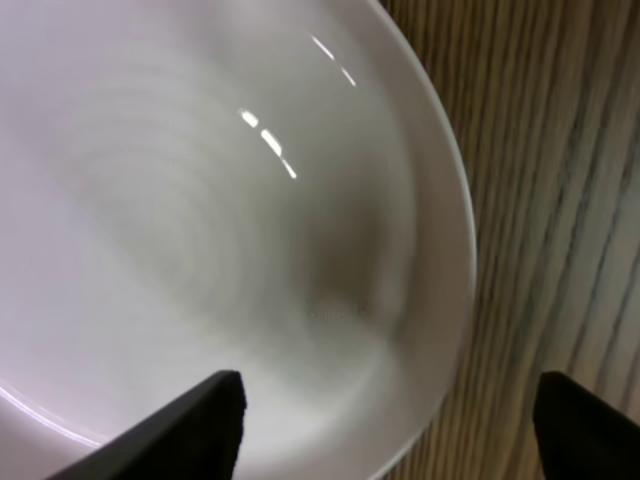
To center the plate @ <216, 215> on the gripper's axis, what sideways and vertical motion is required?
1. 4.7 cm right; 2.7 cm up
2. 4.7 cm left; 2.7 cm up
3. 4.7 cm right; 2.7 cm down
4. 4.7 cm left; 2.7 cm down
2
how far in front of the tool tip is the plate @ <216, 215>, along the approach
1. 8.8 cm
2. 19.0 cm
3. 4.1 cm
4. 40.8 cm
3
